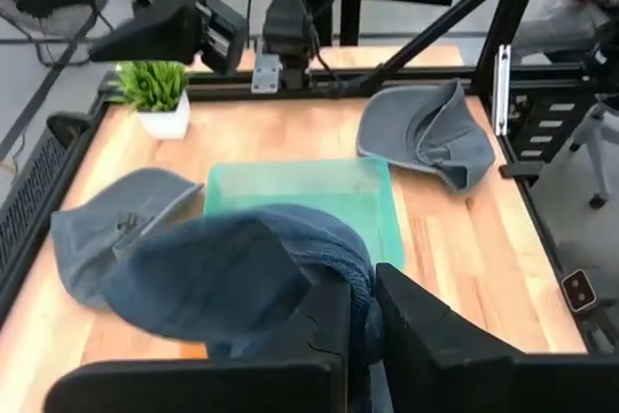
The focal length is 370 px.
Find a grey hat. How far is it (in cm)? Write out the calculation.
Position in the image: (422, 132)
Edge pixels: (368, 101), (492, 149)
Span in the image = √((492 - 368)² + (149 - 101)²) = 133 px
True span ≈ 22.2 cm
Distance = focal length × true span / span in the image = 370 × 22.2 / 133 = 61.8 cm
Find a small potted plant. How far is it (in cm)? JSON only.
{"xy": [151, 80], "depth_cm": 55.9}
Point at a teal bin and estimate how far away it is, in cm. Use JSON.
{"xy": [343, 187], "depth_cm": 58.1}
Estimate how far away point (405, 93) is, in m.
0.639
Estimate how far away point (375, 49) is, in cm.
81.2
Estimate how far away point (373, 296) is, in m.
0.094
